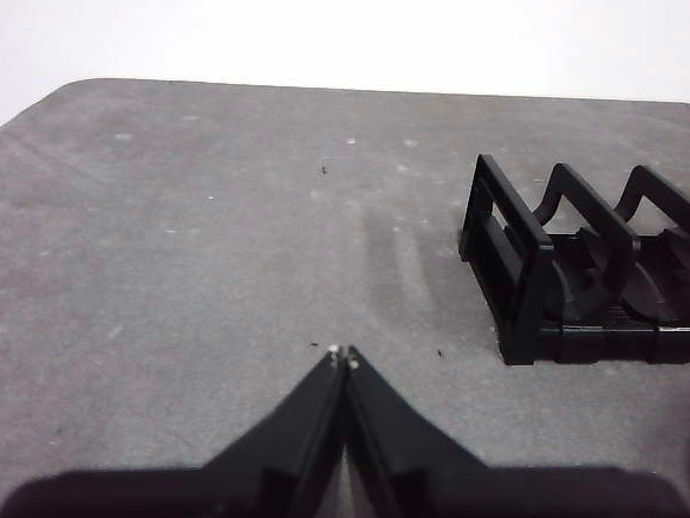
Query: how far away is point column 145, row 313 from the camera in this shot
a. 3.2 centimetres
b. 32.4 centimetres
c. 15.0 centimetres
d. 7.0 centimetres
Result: b
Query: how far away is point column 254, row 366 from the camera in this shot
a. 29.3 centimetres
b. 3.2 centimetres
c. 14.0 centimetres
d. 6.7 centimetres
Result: a
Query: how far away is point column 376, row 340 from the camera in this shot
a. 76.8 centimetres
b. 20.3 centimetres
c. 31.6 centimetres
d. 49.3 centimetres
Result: c
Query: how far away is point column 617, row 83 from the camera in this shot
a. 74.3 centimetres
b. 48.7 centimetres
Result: a
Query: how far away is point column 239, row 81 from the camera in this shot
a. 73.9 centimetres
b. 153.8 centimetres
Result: a
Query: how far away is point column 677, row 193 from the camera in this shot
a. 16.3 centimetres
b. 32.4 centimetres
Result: b
